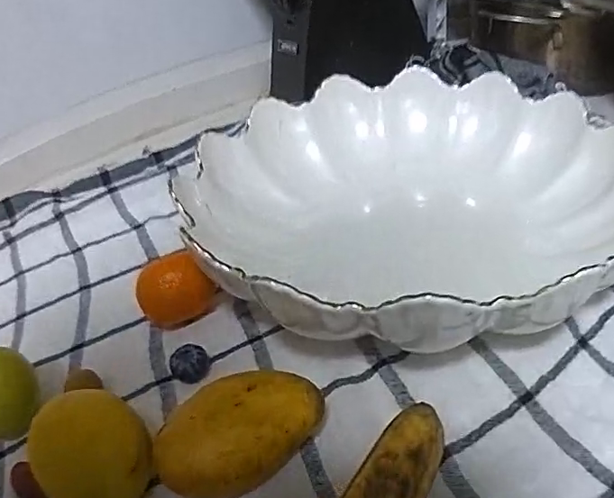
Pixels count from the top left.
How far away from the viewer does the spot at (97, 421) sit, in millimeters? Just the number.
210
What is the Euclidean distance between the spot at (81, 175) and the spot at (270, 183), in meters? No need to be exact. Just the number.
0.27
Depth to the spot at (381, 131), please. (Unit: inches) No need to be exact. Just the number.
17
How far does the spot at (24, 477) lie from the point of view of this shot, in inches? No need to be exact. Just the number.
9
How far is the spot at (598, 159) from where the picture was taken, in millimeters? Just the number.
333
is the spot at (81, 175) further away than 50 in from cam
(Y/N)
N.
